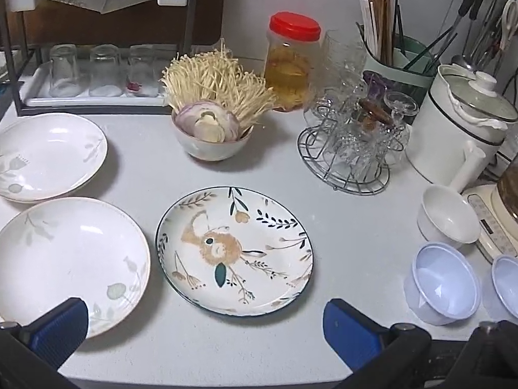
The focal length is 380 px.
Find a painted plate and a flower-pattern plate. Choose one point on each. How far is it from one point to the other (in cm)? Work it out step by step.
Painted plate: at (231, 249), depth ≈ 46.2 cm
Flower-pattern plate: at (43, 156), depth ≈ 52.9 cm
Difference across the image ≈ 30.0 cm
Depth difference = 52.9 − 46.2 = 6.7 cm
Distance = √(difference across the image² + depth difference²) = √(30.0² + 6.7²) = 30.7 cm
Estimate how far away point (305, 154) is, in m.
0.61
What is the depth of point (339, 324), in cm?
12.6
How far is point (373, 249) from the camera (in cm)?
50.2
